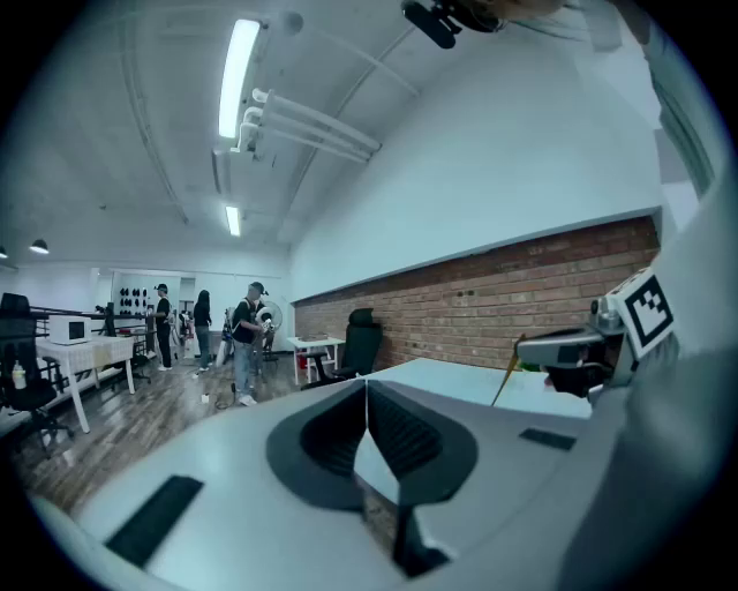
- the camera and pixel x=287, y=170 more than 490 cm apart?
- no
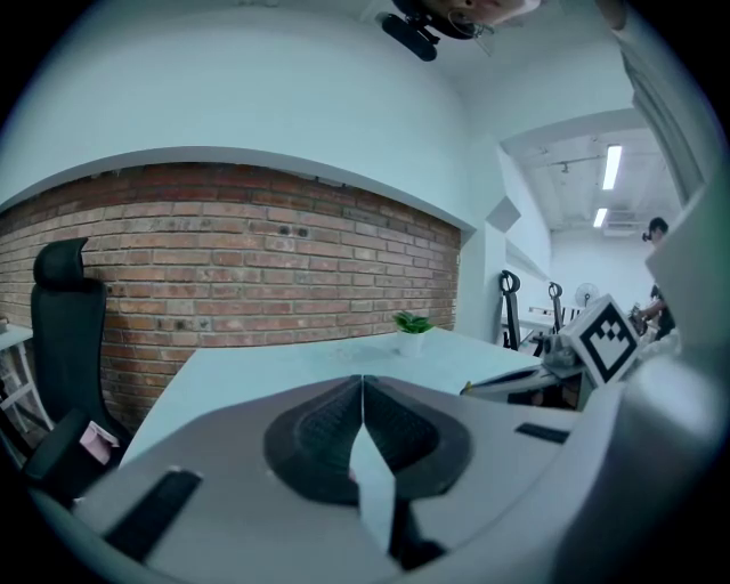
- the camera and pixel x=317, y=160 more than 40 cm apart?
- yes
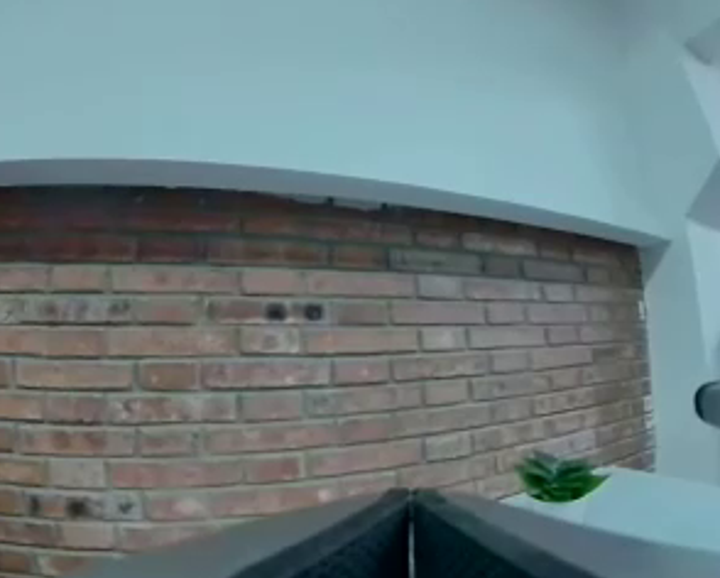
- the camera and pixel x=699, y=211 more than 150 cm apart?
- no
